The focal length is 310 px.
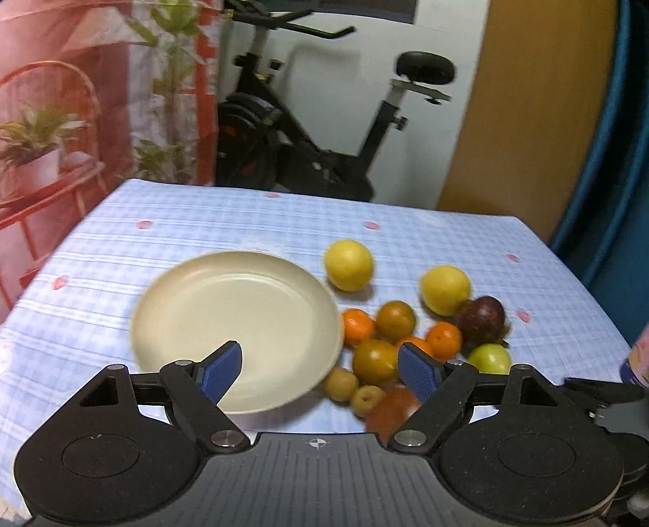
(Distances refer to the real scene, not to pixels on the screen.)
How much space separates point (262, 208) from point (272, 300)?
0.21 metres

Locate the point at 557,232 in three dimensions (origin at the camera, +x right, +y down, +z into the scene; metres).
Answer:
(0.573, -0.081, 0.599)

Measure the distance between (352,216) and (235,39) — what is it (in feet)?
4.47

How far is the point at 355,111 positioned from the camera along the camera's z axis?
4.029ft

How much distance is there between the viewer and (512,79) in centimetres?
48.3

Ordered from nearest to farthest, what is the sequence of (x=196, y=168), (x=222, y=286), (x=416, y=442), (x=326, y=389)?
(x=416, y=442) → (x=326, y=389) → (x=222, y=286) → (x=196, y=168)

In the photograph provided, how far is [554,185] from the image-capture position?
0.56m

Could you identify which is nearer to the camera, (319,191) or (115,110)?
(115,110)

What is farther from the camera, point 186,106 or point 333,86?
point 333,86

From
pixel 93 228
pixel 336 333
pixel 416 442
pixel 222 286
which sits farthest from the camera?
pixel 93 228

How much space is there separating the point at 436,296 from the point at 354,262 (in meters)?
0.10

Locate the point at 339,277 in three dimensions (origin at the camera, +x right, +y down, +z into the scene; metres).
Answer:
(0.016, 0.014, 0.326)

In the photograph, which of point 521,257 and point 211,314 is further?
point 521,257

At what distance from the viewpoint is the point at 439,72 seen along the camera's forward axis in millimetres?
747

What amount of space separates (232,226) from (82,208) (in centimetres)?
61.8

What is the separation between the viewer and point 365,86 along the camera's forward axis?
3.781 feet

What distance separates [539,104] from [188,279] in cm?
72.9

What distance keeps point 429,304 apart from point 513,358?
12.2cm

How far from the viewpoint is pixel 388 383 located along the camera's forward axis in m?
0.23

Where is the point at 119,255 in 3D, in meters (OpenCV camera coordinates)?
(-0.265, -0.012, 0.337)

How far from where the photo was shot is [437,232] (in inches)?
19.64

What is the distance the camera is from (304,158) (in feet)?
3.76

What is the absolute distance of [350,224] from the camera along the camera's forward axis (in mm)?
476
